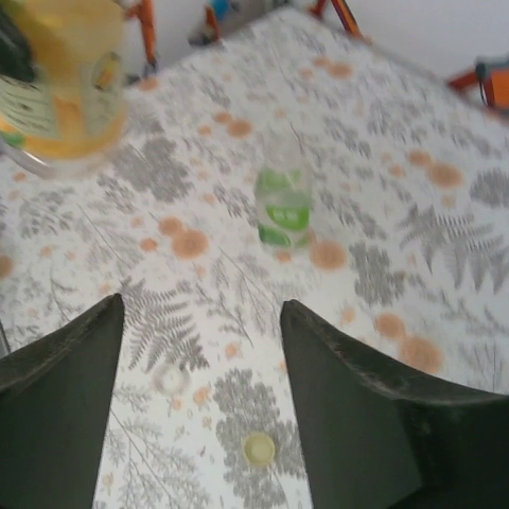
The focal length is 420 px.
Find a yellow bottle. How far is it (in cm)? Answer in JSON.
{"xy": [58, 122], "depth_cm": 17.0}
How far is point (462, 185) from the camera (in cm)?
52.4
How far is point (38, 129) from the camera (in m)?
0.17
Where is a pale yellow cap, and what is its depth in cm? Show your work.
Pixel: (259, 444)
Endpoints: (243, 451), (274, 447)
Size in pixels = √((274 − 243)² + (451 − 447)²) = 31 px
Actual size ≈ 3.0 cm
Distance = focal length × actual size / size in pixels = 420 × 3.0 / 31 = 40.6 cm
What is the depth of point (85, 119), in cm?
17.3
